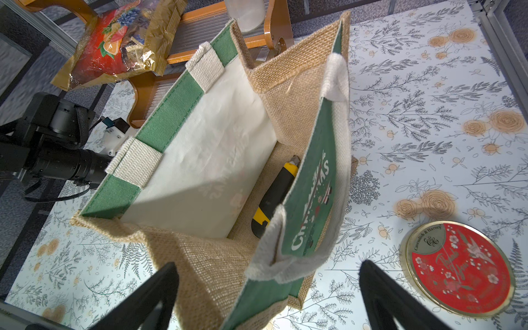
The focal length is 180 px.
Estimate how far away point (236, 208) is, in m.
0.34
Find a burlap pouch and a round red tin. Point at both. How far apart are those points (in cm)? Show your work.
Burlap pouch: pixel (226, 298), depth: about 13.2 cm
Round red tin: pixel (455, 265), depth: about 22.6 cm
Offset in the image plane: about 26.2 cm
Depth offset = 22.6 - 13.2 = 9.4 cm
Total distance = sqrt(offset in the image plane^2 + depth offset^2) = sqrt(26.2^2 + 9.4^2) = 27.8 cm
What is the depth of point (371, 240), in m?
0.29
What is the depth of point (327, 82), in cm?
13.2
